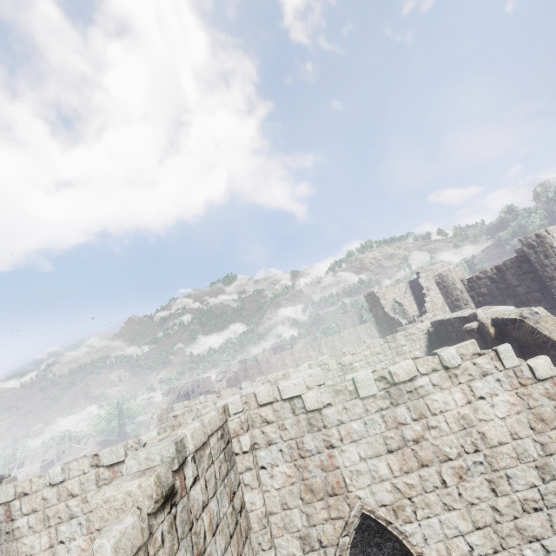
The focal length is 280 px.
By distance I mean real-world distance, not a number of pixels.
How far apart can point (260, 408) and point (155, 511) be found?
339 cm

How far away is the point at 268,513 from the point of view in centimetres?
595

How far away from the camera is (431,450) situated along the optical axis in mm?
5852

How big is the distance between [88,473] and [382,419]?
7106 millimetres

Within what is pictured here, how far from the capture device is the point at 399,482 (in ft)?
19.0

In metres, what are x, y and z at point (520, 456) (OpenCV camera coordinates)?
(4.92, 3.62, 5.63)

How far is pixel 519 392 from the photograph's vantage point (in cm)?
593

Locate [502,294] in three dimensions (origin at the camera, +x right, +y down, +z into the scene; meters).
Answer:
(12.16, 0.87, 15.05)

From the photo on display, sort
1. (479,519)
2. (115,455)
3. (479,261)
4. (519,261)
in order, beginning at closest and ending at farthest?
(479,519) < (115,455) < (519,261) < (479,261)

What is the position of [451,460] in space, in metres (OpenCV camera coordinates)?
(3.59, 3.77, 5.76)

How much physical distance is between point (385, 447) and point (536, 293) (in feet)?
43.9

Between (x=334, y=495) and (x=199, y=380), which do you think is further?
(x=199, y=380)

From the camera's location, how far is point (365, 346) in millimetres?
15555

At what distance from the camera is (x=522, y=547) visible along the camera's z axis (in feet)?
17.5

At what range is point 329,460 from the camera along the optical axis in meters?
6.07

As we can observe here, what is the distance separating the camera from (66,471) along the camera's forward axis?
6801mm

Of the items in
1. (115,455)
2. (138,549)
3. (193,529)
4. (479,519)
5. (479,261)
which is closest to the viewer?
(138,549)

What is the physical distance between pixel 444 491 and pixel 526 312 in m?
6.44

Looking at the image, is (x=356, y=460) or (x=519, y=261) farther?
(x=519, y=261)

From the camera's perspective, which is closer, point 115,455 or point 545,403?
point 545,403

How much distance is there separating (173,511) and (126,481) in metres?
0.76

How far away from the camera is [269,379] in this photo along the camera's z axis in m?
13.2

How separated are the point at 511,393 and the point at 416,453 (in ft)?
7.85
